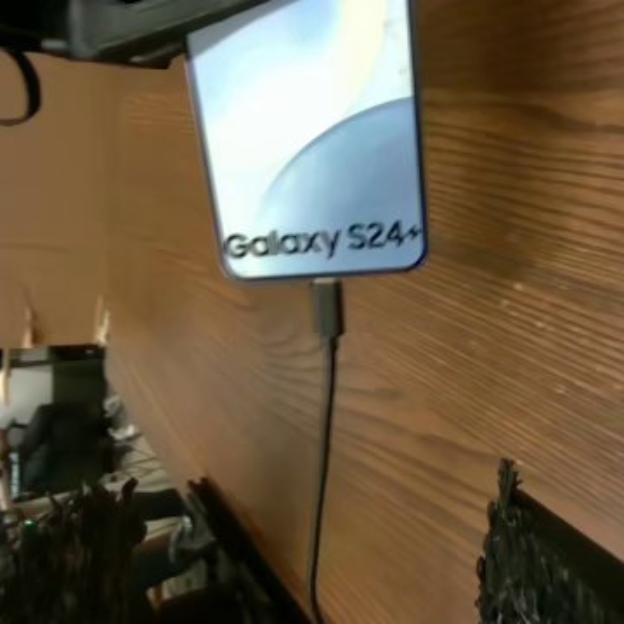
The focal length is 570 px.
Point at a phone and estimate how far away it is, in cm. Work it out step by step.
Pixel: (302, 68)
Edges: (202, 144), (420, 130)
Size in the image = sqrt((420 - 202)^2 + (144 - 130)^2) = 218 px
True size: about 7.3 cm
Depth = focal length * true size / size in the image = 570 * 7.3 / 218 = 19.1 cm
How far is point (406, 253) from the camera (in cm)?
18.4
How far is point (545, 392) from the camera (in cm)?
24.5
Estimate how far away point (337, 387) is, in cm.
37.1
